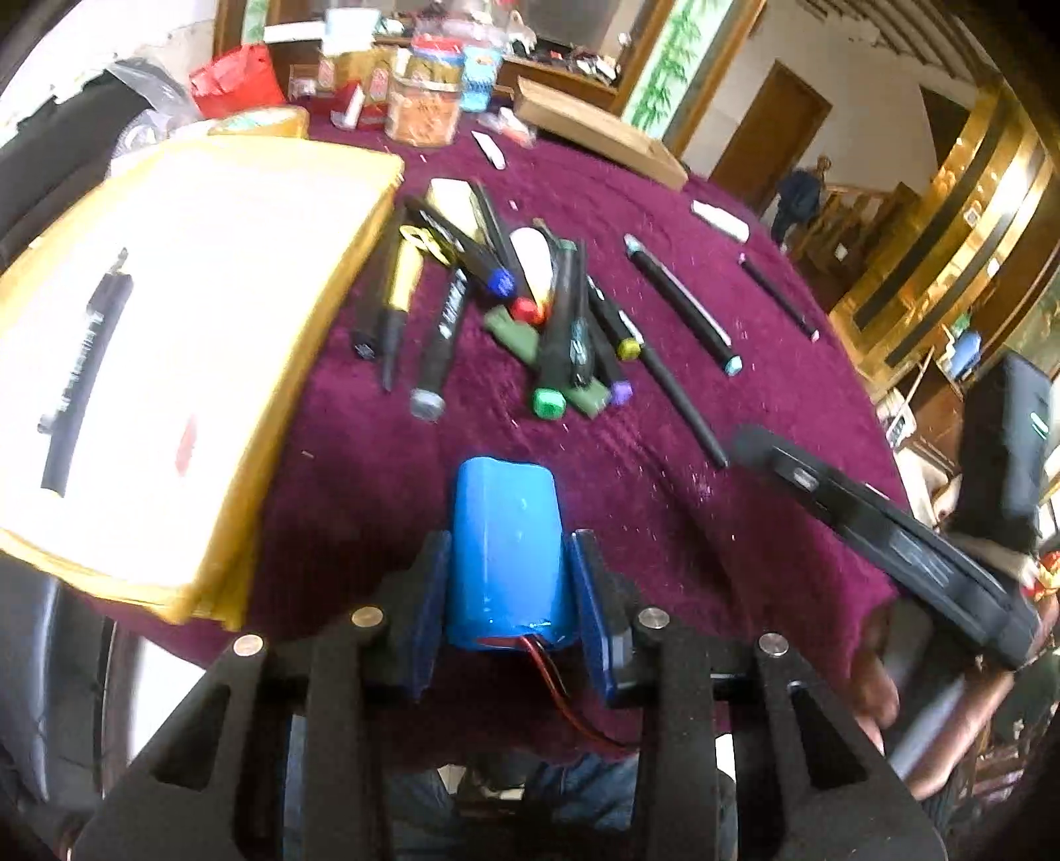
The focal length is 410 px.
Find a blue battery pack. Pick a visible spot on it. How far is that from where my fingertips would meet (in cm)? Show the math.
Where the fingertips would meet: at (509, 541), depth: about 13.1 cm
Blue battery pack: at (509, 587), depth: about 10.2 cm
Forward = object depth - fingertip depth = 10.2 - 13.1 = -2.9 cm
Right of the fingertips: about 0.0 cm
Down from the fingertips: about 0.5 cm
Straight-line distance = sqrt(forward^2 + right^2 + down^2) = sqrt((-2.9)^2 + 0.0^2 + 0.5^2) = 2.9 cm
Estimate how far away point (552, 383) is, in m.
0.19
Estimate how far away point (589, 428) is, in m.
0.21
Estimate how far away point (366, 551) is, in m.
0.14
